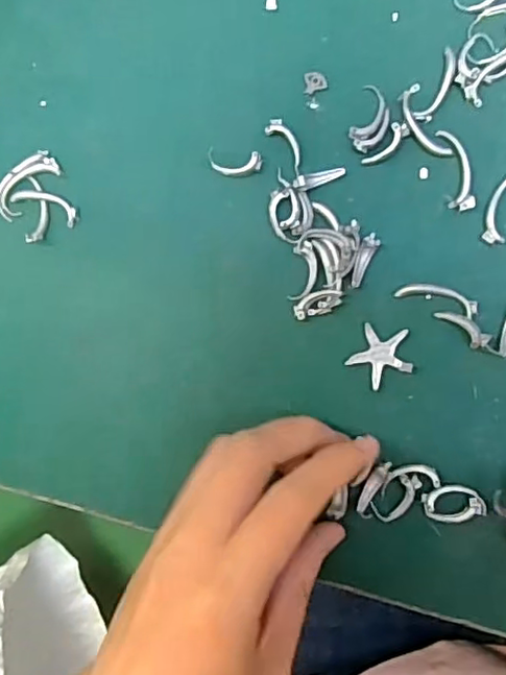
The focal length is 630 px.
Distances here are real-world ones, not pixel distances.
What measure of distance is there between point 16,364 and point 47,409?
0.023 meters

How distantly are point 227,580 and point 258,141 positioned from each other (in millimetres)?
162

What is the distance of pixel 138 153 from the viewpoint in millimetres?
256

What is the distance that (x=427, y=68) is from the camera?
9.61 inches

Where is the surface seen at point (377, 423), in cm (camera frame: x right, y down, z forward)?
(4.8, 3.3, 24.8)

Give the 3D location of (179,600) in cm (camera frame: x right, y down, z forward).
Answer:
(-2.2, 7.9, 19.2)

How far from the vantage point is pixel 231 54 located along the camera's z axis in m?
0.253

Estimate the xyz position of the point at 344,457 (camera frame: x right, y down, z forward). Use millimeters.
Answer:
(31, 40, 214)

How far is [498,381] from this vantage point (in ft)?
0.806

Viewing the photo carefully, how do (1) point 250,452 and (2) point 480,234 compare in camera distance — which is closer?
(1) point 250,452

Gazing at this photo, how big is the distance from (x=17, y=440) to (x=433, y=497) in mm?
170

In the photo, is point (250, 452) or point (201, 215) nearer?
point (250, 452)

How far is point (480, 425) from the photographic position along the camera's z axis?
0.247 m

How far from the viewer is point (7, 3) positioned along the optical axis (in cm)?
26.1

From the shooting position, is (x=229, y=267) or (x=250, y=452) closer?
(x=250, y=452)

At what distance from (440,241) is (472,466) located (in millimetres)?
87

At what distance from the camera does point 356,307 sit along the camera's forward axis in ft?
0.815

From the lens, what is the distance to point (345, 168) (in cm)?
24.8

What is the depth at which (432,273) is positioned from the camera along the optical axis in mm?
247

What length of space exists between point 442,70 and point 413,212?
0.180 ft

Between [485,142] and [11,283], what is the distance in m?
0.198
